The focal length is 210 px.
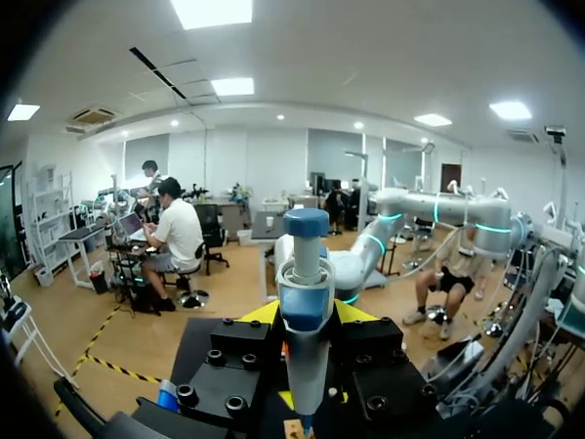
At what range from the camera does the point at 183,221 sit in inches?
65.84

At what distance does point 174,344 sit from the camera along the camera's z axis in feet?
4.348

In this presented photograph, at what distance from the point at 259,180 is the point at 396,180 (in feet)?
13.572

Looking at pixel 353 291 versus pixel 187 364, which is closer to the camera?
pixel 353 291

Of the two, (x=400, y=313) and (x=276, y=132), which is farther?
(x=276, y=132)

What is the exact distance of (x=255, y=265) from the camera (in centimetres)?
297.9

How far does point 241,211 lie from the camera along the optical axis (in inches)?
151.39

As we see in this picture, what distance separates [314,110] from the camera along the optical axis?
11.457 ft

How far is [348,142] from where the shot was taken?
5447mm

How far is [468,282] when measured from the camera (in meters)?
1.295

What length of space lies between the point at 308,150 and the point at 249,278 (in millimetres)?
3875

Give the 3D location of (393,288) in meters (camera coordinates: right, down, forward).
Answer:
(1.246, 0.866, 2.269)

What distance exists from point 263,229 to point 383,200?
1.524m

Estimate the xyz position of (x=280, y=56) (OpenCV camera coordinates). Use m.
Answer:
(-0.158, -1.782, 1.748)

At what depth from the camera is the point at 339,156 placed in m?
5.491

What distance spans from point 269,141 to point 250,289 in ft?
12.735

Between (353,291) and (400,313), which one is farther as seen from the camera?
(400,313)
